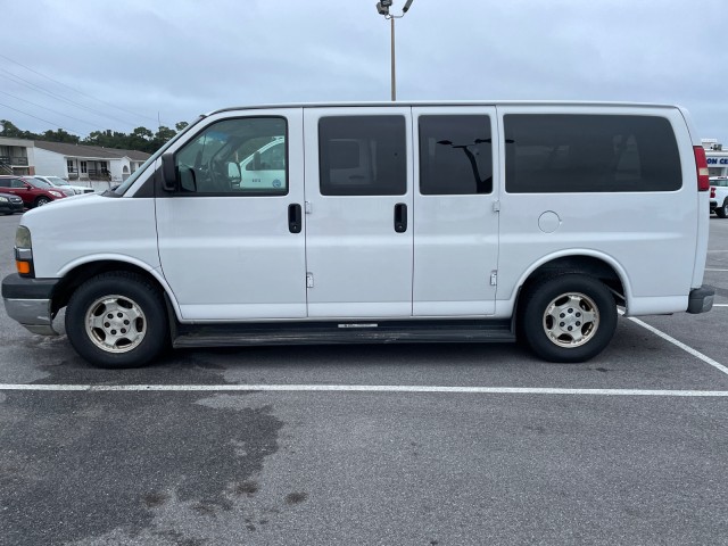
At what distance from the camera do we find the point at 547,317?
526 centimetres

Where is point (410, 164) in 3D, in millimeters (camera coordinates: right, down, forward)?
(377, -889, 4949)

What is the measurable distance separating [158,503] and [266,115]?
3115 millimetres

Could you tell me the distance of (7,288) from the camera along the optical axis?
16.3 feet

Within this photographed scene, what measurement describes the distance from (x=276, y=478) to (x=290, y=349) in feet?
8.14

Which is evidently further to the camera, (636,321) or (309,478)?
(636,321)

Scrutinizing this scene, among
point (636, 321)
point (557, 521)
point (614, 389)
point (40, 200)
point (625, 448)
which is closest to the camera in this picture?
point (557, 521)

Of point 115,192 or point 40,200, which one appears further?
point 40,200

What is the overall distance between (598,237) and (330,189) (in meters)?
2.29

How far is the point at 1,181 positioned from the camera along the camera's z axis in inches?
1117

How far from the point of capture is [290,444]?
3748mm

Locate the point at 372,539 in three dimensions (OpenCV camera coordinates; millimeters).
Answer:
(39, 1225, 2777)

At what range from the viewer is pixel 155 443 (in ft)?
12.4

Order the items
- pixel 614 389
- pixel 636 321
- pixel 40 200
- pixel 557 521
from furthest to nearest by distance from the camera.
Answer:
1. pixel 40 200
2. pixel 636 321
3. pixel 614 389
4. pixel 557 521

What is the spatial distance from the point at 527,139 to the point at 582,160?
19.9 inches

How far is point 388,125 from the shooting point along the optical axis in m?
4.98

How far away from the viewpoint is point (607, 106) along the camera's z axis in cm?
510

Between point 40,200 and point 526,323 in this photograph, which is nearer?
point 526,323

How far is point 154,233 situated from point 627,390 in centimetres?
395

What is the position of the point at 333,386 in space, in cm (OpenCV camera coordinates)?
(-24, 89, 477)

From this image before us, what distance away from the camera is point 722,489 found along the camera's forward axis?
321 cm

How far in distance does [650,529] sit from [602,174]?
10.1ft

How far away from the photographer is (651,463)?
3506 mm
